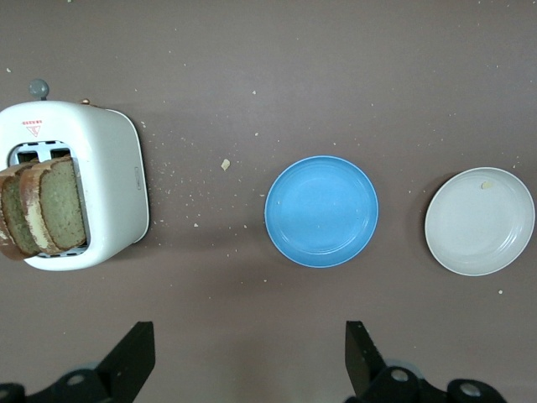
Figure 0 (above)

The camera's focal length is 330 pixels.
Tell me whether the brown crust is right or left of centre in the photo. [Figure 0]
Left

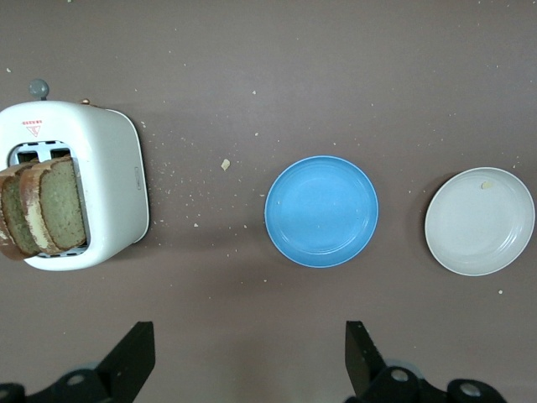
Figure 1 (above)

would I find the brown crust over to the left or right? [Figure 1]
Left

